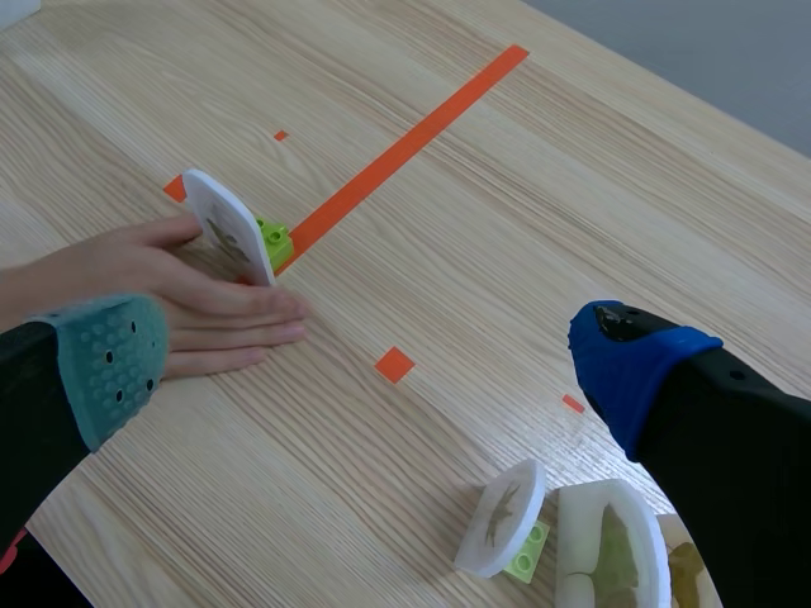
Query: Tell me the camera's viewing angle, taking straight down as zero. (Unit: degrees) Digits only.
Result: 25
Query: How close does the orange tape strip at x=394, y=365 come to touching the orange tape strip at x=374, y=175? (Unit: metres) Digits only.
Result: 0.098
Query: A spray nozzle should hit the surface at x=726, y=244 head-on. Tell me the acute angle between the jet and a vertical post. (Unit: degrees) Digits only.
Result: 0
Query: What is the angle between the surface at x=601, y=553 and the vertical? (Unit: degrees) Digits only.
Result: 6
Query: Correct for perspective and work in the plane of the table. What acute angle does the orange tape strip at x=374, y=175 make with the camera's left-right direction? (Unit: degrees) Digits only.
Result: 50
